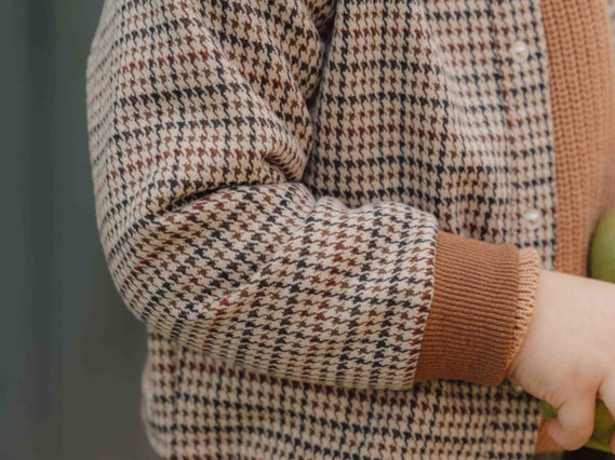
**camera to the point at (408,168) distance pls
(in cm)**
66.6 centimeters

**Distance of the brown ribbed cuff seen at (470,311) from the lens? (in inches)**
24.4 inches

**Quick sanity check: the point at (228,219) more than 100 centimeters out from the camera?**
no

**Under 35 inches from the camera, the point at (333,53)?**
yes

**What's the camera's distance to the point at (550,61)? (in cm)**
68.5 centimeters

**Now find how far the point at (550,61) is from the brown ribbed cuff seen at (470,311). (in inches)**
6.0 inches

